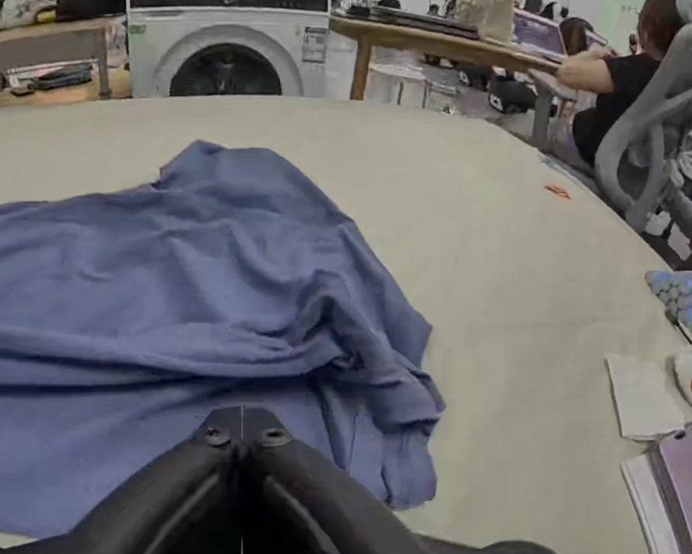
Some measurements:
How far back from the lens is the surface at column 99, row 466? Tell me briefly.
Maybe 7 in.
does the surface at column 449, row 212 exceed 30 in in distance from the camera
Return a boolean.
false
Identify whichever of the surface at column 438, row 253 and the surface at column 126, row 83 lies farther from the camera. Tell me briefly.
Probably the surface at column 126, row 83.
